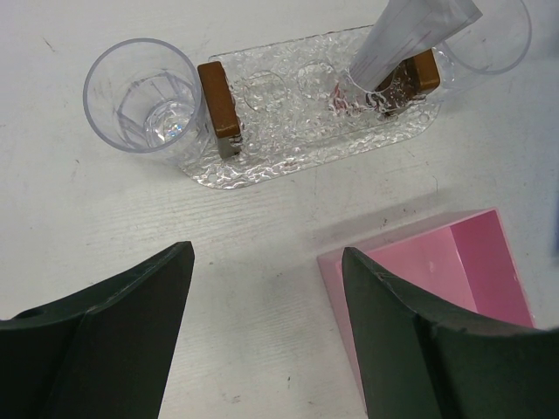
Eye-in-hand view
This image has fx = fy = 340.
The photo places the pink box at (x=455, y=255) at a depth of 35.4 centimeters.
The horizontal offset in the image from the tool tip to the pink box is 18.8 centimeters right.
